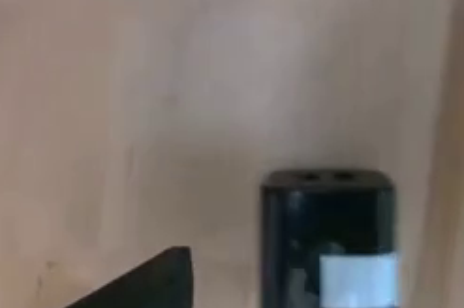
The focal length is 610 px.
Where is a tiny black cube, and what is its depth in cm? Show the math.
Pixel: (325, 263)
Edges: (262, 260), (397, 260)
Size in the image = 397 - 262 = 135 px
Real size ~ 3.1 cm
Depth = focal length * real size / size in the image = 610 * 3.1 / 135 = 14.0 cm
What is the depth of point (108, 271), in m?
0.165
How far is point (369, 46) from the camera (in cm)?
15.6
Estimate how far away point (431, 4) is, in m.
0.154
